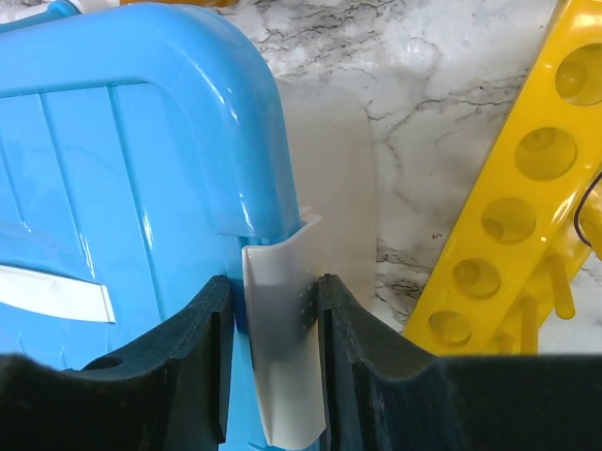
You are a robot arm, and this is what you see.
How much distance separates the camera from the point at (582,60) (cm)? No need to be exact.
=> 15 cm
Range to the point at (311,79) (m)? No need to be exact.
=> 0.30 m
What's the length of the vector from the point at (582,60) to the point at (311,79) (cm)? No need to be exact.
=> 18 cm
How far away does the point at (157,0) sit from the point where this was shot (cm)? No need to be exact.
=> 19 cm
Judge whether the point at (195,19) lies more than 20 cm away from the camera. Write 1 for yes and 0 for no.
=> 0
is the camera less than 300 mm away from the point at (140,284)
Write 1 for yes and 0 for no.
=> 1
